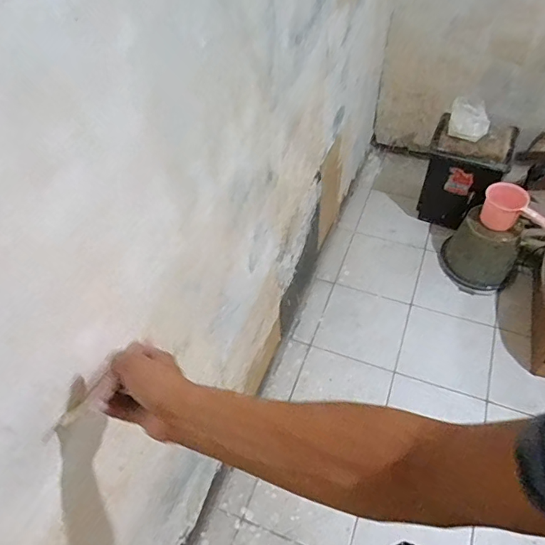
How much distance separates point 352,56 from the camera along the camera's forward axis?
1.42m

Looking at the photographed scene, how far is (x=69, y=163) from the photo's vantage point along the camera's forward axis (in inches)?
17.58

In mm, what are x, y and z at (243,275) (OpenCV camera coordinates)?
(-65, 6, 1030)

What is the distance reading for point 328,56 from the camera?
4.000 feet

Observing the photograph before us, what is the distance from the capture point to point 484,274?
5.639 ft

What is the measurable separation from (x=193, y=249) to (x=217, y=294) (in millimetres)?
209

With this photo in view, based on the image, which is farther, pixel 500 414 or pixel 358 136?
pixel 358 136

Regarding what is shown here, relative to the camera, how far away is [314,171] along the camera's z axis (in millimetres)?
1371

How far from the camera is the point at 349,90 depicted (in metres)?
1.47

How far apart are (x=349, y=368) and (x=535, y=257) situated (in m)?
0.81

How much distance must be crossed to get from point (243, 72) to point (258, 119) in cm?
12.2

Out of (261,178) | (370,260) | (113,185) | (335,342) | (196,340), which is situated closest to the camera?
(113,185)

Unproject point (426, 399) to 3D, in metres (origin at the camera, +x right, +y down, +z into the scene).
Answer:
(0.501, 0.413, 1.491)

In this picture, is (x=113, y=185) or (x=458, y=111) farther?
(x=458, y=111)

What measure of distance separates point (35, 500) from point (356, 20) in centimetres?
142.3

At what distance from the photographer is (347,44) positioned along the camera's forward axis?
1.36m

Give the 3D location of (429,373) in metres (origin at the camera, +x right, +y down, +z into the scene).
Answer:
(0.525, 0.339, 1.533)

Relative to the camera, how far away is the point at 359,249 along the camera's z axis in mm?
1865

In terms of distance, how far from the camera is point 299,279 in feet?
5.79

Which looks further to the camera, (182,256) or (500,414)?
(500,414)

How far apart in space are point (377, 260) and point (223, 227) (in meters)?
1.12

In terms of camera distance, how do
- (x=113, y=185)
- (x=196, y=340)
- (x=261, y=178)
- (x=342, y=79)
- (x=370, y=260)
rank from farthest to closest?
(x=370, y=260)
(x=342, y=79)
(x=261, y=178)
(x=196, y=340)
(x=113, y=185)

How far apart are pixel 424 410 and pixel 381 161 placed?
1.21m
